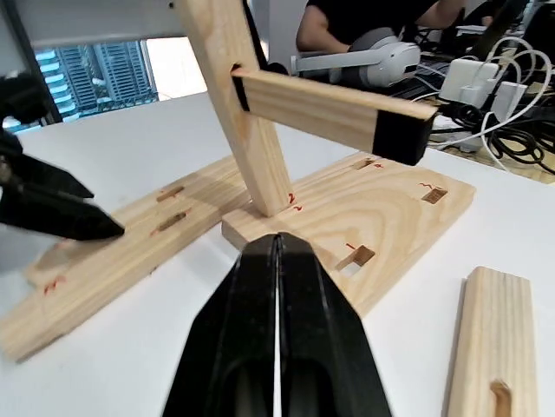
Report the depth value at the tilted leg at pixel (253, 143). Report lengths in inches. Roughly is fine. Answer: Along the camera's viewing axis, the tilted leg at pixel (253, 143) is 8 inches out.
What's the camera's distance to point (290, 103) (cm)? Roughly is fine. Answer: From the lens, point (290, 103) is about 15 centimetres away.
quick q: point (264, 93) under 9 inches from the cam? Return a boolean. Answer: true
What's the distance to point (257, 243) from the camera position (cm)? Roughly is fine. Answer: Along the camera's viewing axis, point (257, 243) is 9 centimetres out.
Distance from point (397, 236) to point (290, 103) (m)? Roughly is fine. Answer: As the crow flies, point (290, 103) to point (397, 236) is 0.14 metres.
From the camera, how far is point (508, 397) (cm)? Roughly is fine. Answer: The camera is separated from point (508, 397) by 14 centimetres.
